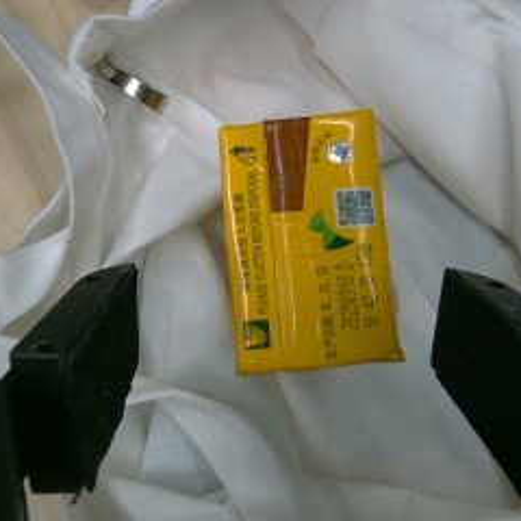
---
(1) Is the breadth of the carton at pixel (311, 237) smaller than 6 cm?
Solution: yes
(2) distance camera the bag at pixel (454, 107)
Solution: 20.3 cm
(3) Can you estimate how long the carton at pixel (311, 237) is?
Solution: 6.2 cm
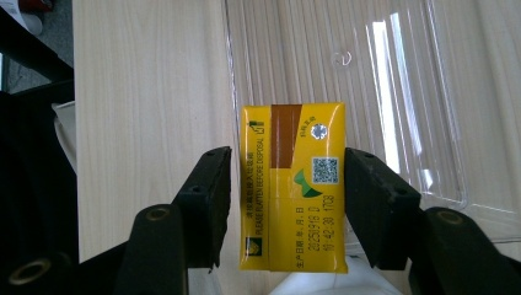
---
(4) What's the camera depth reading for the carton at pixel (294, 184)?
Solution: 8.5 cm
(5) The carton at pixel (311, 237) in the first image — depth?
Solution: 11.4 cm
